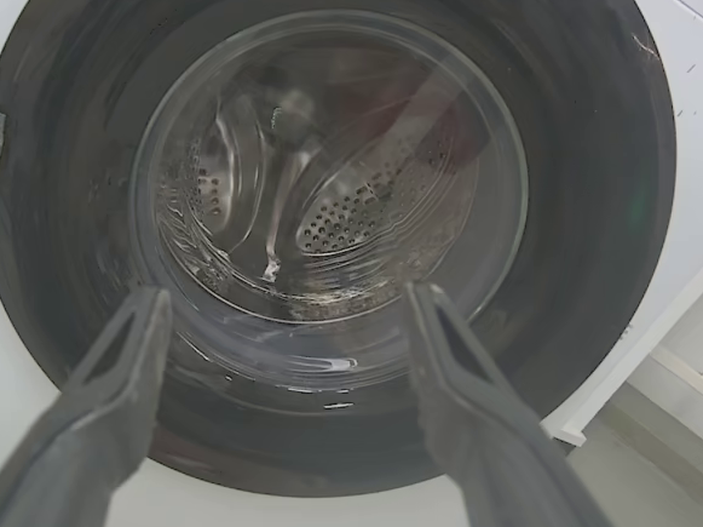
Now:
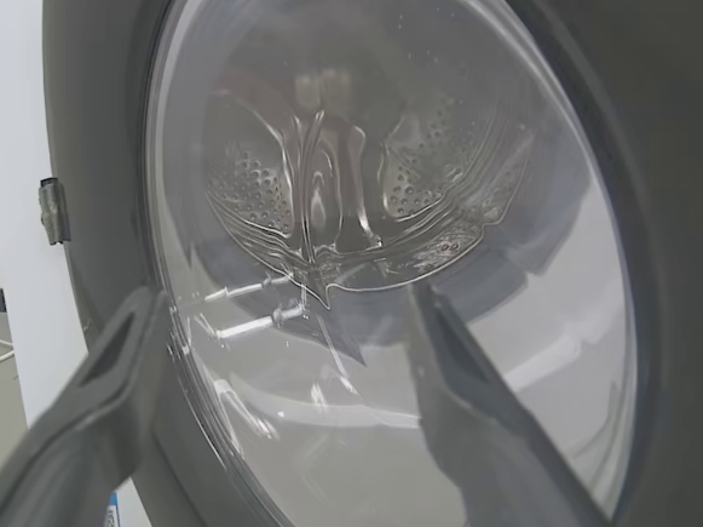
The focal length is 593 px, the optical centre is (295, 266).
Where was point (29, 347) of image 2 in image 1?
out of view
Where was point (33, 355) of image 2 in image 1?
out of view
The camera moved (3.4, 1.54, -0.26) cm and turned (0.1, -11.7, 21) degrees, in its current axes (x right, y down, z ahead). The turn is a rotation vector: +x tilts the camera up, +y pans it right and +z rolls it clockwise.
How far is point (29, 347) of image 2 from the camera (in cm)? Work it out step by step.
In image 1: out of view, so can't triangulate
Depth by eye: about 51.6 cm
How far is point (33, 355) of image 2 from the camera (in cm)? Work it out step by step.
In image 1: out of view, so can't triangulate
Depth by eye: about 51.9 cm
